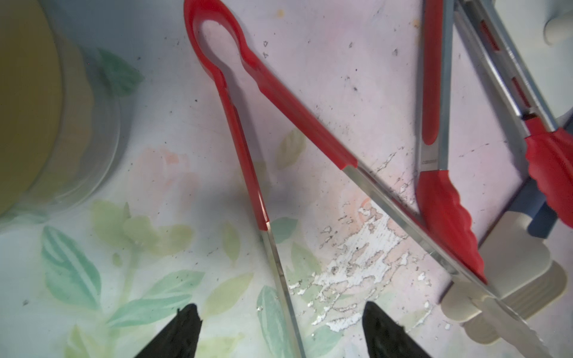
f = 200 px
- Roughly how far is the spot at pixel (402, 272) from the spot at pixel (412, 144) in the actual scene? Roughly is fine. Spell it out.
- ten centimetres
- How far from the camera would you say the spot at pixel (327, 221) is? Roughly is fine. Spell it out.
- fourteen centimetres
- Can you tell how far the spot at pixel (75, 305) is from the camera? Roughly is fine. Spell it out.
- eleven centimetres
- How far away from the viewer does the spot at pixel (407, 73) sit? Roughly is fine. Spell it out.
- fifteen centimetres
